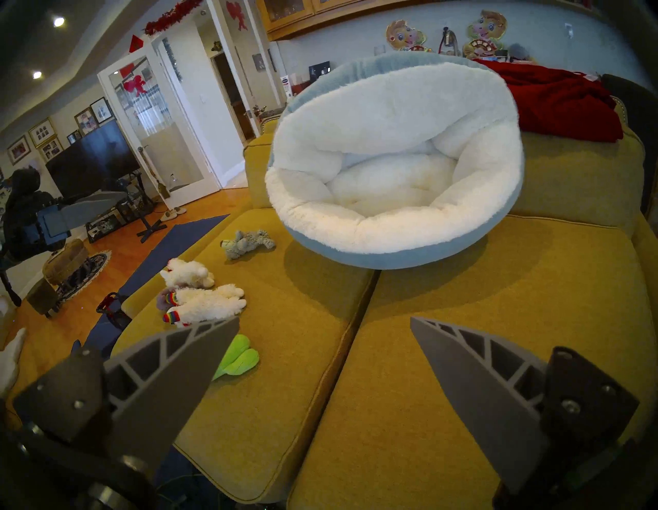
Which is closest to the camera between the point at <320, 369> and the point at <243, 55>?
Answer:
The point at <320, 369>.
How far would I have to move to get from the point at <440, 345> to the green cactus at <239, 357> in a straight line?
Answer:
40.2 cm.
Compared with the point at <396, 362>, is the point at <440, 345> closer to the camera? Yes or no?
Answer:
Yes.
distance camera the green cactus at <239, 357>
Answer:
41.0 cm.
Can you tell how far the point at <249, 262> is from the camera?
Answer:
64.3 cm.
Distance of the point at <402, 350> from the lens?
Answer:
37.2 cm.
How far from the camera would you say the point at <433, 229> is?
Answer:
38.5 cm.
